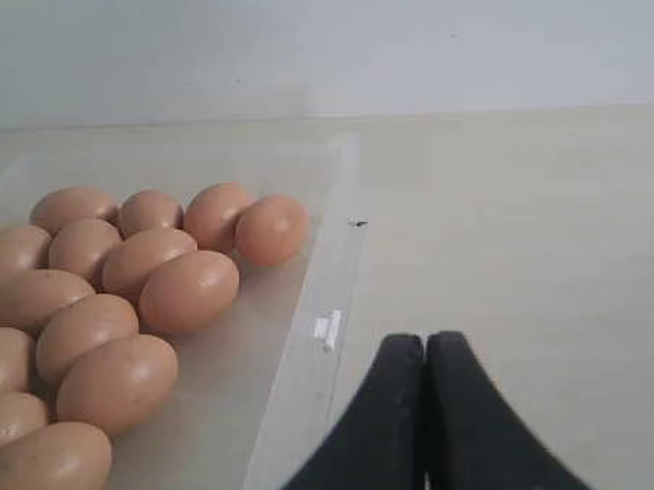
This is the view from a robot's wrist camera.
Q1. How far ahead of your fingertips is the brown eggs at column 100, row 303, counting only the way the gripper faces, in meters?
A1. It's 0.234 meters.

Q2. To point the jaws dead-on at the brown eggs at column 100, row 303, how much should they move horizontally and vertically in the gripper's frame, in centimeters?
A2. To center the brown eggs at column 100, row 303 on the tool axis, the gripper moves 16.5 centimeters left and 11.6 centimeters down.

